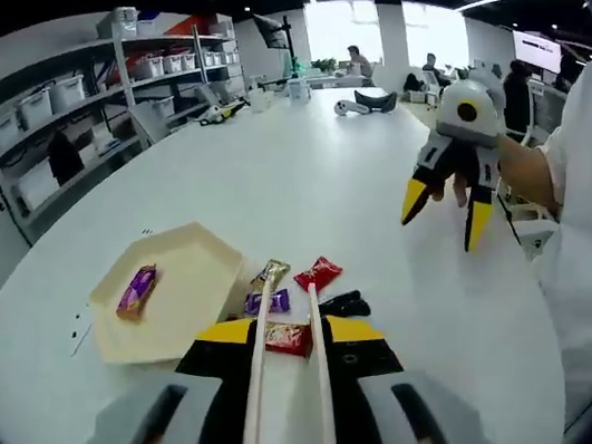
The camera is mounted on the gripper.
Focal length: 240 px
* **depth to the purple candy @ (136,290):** 220 mm
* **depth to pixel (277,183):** 427 mm
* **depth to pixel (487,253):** 222 mm
